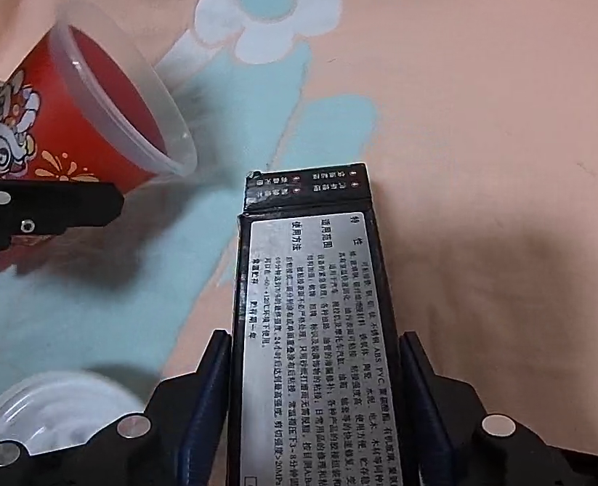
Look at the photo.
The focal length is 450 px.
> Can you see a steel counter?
No
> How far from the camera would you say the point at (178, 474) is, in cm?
7.0 cm
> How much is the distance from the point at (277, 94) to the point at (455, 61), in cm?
10.4 cm
